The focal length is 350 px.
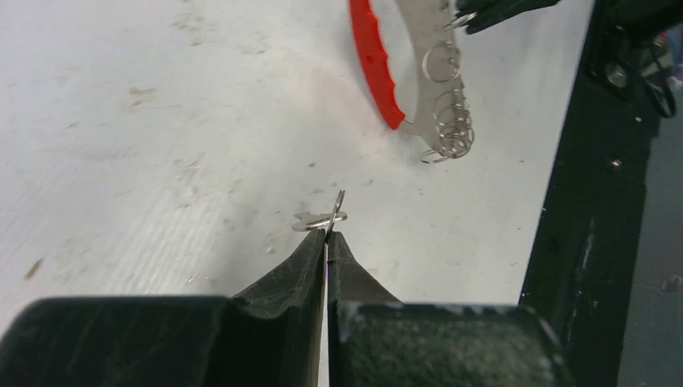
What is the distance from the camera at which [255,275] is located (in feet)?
0.800

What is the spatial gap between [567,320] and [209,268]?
1.069 ft

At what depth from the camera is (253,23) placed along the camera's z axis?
27.1 cm

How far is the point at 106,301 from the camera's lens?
0.110ft

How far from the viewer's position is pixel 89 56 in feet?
0.754

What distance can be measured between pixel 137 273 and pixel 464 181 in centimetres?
26.6

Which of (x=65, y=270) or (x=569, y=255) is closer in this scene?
(x=65, y=270)

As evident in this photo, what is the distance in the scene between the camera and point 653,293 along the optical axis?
0.371 metres

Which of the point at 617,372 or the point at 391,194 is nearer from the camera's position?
the point at 391,194

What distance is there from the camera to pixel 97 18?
23.4 centimetres

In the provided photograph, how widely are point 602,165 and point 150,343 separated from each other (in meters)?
0.461

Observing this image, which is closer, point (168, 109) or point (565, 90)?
point (168, 109)

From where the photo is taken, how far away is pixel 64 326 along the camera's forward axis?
3.2 cm

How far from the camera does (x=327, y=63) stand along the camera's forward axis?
0.940ft

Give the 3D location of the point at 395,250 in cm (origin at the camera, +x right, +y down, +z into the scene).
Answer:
(4.5, 4.2, 28.1)

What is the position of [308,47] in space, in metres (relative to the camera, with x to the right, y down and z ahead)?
(-0.025, -0.123, 0.283)

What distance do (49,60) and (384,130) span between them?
23.8cm
